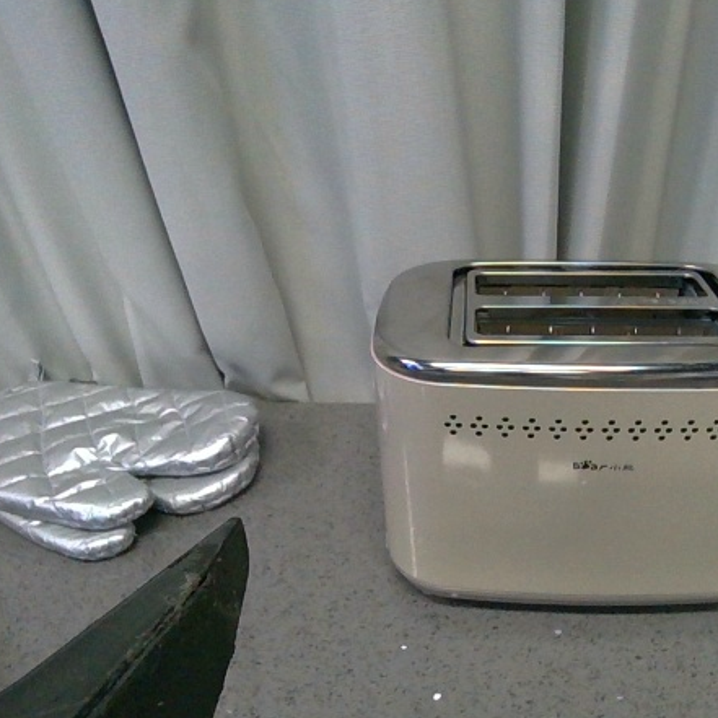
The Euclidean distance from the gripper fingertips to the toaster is 240 millimetres.
